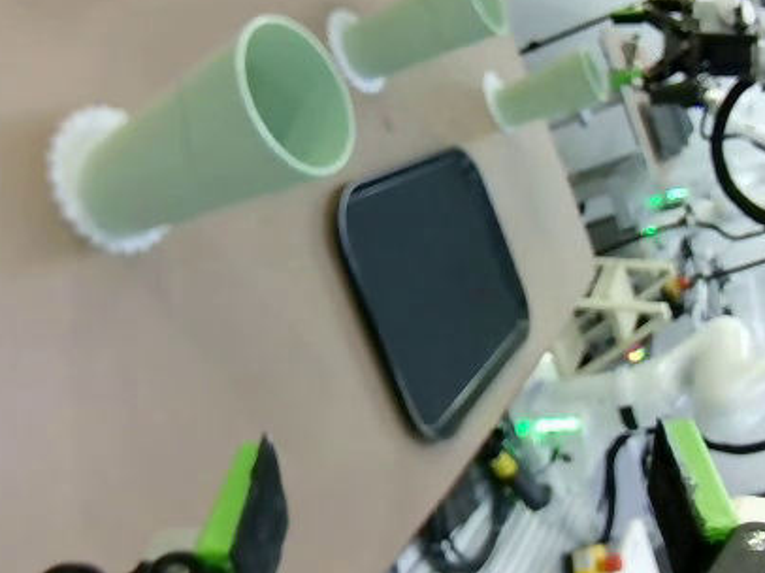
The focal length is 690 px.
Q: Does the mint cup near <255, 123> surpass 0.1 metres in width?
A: No
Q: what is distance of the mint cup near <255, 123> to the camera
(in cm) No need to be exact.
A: Approximately 31 centimetres
